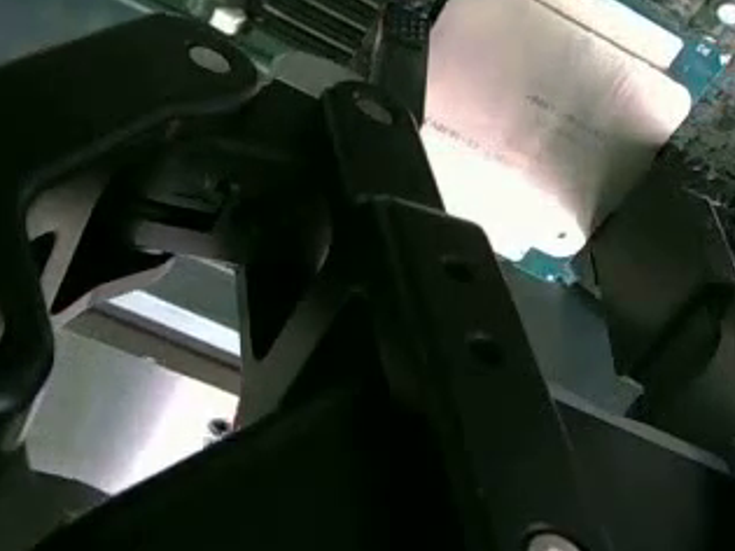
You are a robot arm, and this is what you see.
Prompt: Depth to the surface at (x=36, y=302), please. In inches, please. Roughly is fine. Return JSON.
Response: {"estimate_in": 3}

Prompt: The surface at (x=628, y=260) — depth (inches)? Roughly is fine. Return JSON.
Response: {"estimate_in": 6}

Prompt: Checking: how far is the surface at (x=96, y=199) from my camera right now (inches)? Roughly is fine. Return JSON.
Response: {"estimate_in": 4}

